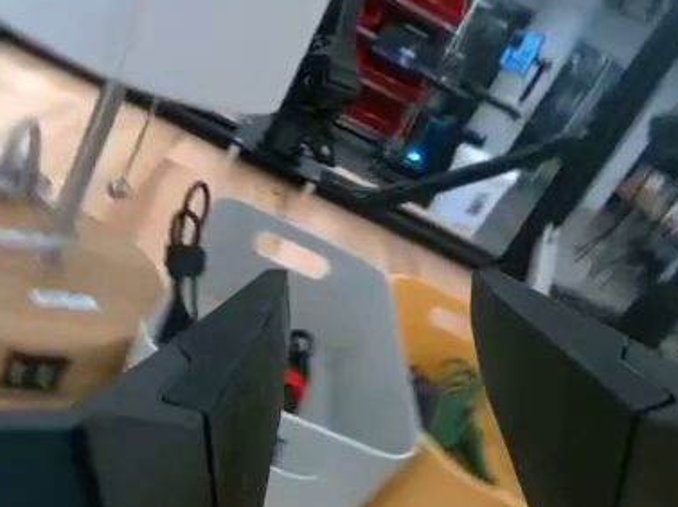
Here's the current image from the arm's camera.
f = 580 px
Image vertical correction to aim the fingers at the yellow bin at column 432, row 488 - Down
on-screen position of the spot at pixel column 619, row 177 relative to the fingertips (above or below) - Above
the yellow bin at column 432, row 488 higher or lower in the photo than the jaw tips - Lower
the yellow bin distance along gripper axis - 12 centimetres
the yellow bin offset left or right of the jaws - Right: 4 centimetres
